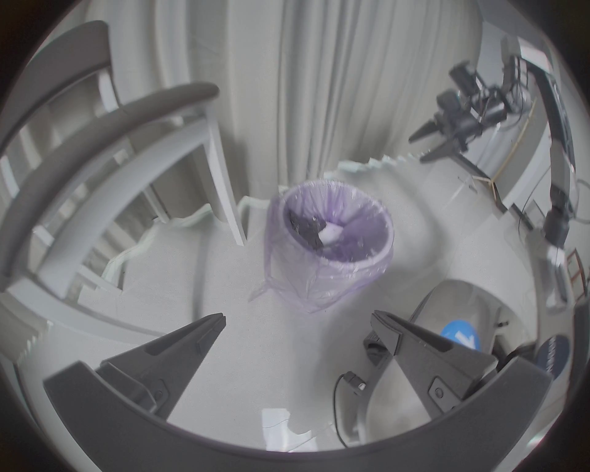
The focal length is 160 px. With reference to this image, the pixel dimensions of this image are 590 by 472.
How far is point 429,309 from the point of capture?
180mm

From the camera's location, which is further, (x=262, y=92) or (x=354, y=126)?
(x=354, y=126)

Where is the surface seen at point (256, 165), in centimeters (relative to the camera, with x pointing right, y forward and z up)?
(-12.7, 50.6, 24.1)

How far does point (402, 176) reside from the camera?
891 mm

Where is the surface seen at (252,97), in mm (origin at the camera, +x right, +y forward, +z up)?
(-111, 337, 374)

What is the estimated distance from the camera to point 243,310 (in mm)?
390

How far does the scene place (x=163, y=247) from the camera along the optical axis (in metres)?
0.490

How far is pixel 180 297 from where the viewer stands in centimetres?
39.1

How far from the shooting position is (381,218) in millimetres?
300

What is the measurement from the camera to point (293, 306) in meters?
0.404

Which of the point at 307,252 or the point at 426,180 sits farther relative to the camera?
the point at 426,180

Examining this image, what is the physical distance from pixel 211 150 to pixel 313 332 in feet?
1.529

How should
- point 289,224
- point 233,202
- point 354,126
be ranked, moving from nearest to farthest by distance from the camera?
point 289,224 → point 233,202 → point 354,126

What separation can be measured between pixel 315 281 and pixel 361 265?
7.9cm

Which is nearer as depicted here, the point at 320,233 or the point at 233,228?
the point at 320,233

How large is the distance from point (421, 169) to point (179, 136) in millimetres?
1509

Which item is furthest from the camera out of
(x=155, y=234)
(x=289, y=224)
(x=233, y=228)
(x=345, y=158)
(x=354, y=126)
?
(x=345, y=158)

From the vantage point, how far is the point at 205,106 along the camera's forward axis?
0.612 ft

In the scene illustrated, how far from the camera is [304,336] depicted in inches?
14.06

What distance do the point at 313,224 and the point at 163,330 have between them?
510 mm

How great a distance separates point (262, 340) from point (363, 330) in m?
0.264

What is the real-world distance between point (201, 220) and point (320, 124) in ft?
1.822

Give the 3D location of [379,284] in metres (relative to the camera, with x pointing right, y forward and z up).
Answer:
(0.272, 0.454, -0.149)
